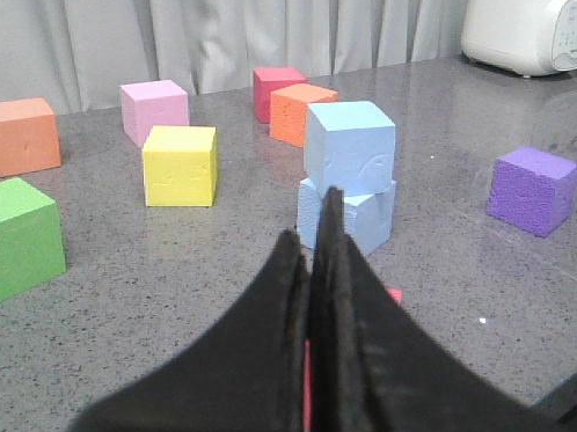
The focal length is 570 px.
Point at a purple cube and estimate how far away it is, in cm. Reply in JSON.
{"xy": [534, 182], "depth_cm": 52.2}
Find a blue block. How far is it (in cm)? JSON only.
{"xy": [349, 146], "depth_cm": 44.0}
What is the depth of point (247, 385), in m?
0.064
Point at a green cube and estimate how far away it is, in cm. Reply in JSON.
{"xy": [4, 222], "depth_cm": 39.5}
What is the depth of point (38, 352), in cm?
36.7
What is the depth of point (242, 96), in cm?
86.3
